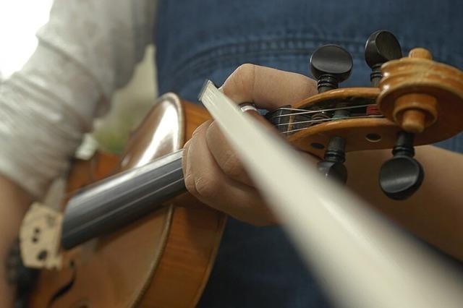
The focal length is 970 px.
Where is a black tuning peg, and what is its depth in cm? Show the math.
Position in the image: (401, 170)
Edge pixels: (397, 199), (407, 132)
Span in pixels = √((407 − 397)² + (199 − 132)²) = 68 px
True span ≈ 3.7 cm
Depth = focal length × true span ÷ span in pixels = 970 × 3.7 ÷ 68 = 52.8 cm
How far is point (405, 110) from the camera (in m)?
0.522
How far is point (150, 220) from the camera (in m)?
0.719
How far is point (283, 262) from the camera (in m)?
0.761
